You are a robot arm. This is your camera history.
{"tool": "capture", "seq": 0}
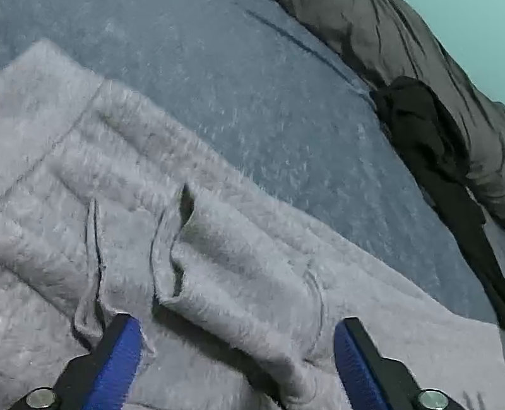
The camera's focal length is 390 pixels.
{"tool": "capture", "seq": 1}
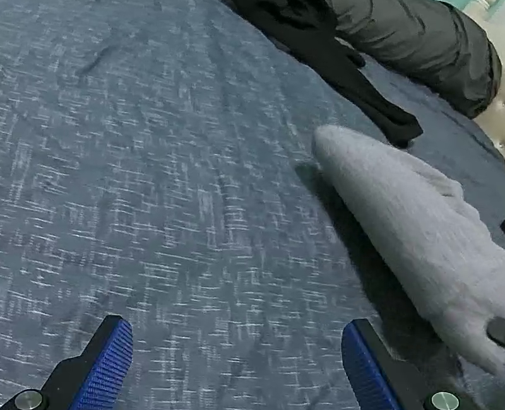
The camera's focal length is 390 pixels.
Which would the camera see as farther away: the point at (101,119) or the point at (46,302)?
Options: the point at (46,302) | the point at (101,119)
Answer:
the point at (101,119)
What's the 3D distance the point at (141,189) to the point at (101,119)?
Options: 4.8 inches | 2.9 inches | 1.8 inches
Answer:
2.9 inches
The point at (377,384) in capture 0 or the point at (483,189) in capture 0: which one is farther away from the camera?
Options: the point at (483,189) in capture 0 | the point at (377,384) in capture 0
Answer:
the point at (483,189) in capture 0
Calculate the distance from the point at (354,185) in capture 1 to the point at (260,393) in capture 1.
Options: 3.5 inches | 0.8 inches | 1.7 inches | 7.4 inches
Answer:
7.4 inches
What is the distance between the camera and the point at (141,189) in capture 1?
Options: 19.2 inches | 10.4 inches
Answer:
10.4 inches
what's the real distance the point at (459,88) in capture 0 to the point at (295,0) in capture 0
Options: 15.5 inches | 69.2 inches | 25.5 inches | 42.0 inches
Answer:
15.5 inches
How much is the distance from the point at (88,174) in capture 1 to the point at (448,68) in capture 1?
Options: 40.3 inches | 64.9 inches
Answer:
40.3 inches
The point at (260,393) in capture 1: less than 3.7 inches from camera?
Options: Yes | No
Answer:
No
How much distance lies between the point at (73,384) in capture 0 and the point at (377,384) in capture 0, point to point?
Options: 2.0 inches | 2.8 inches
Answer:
2.8 inches
